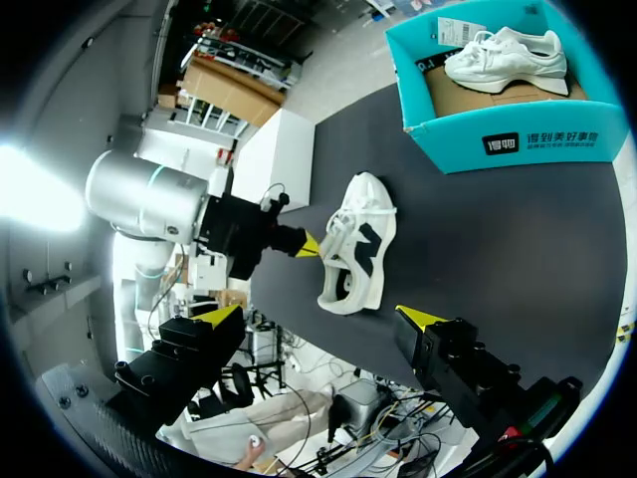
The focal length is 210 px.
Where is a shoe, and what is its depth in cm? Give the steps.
Location: (361, 229)
Endpoints: (342, 314), (372, 174)
Apparent span = √((372 - 342)² + (314 - 174)²) = 143 px
True span ≈ 27.4 cm
Depth = focal length · true span / apparent span = 210 · 27.4 / 143 = 40.2 cm
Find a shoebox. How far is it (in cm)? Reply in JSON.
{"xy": [468, 129], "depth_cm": 18.8}
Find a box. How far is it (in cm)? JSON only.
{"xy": [204, 84], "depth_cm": 232.1}
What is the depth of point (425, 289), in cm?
33.3
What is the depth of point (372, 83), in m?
1.507
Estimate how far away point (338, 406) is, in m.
0.906
